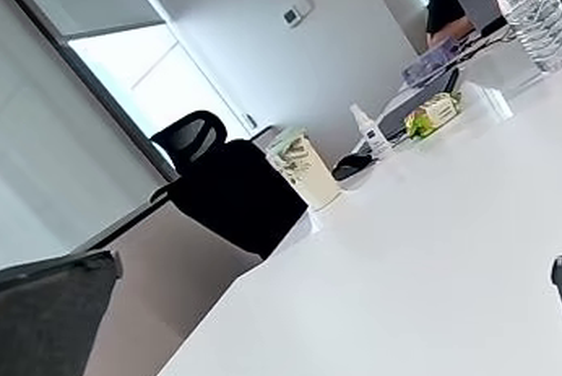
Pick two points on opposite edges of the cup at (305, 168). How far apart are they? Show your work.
Actual size ≈ 7.5 cm
Edge pixels: (287, 181), (320, 159)
Size in pixels = √((320 − 287)² + (181 − 159)²) = 40 px
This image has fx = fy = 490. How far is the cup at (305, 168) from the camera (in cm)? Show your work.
Depth = focal length × actual size / size in pixels = 490 × 7.5 / 40 = 91.9 cm
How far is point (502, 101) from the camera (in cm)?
76.4
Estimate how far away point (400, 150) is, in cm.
97.7
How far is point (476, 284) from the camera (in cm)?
36.4
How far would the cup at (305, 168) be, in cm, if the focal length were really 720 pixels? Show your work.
Depth = focal length × actual size / size in pixels = 720 × 7.5 / 40 = 135.0 cm
